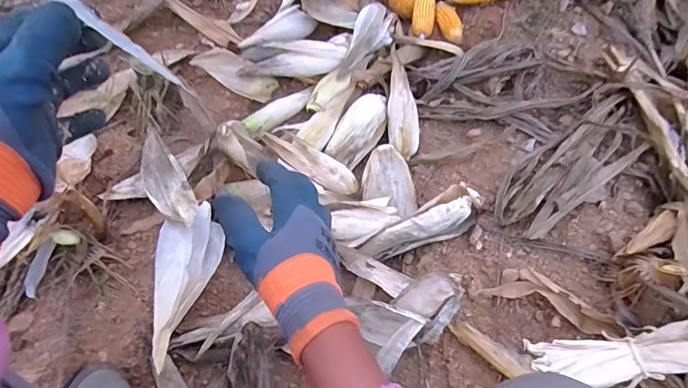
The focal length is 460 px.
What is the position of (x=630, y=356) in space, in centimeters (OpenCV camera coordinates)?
(37.4, 21.2, 60.1)

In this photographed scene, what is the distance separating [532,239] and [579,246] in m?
0.082

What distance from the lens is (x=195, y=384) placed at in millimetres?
688

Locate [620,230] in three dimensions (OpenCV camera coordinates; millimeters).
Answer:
(449, 59, 746)

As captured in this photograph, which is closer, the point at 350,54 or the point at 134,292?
the point at 134,292

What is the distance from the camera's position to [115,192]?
72.5 centimetres

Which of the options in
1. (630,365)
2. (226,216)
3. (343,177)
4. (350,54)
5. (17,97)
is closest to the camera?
(17,97)

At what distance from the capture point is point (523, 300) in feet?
2.365

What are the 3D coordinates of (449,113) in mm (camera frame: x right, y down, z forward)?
(208, -158, 905)

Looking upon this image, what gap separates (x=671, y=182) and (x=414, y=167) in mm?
436

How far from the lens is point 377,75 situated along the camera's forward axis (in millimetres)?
936

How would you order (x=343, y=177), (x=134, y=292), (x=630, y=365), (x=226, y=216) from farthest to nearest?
(x=343, y=177) → (x=134, y=292) → (x=630, y=365) → (x=226, y=216)

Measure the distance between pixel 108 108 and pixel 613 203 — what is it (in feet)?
2.917

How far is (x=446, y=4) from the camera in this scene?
1.044m

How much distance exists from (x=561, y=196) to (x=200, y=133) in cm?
60.5

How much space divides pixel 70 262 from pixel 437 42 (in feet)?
2.576

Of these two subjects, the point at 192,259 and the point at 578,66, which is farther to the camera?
the point at 578,66

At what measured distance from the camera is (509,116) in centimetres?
86.2

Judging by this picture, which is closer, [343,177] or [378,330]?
[378,330]

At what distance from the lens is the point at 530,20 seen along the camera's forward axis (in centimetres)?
99.4

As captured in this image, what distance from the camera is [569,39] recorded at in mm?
957

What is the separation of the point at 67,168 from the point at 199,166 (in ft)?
0.635

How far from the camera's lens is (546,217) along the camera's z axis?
2.410 ft
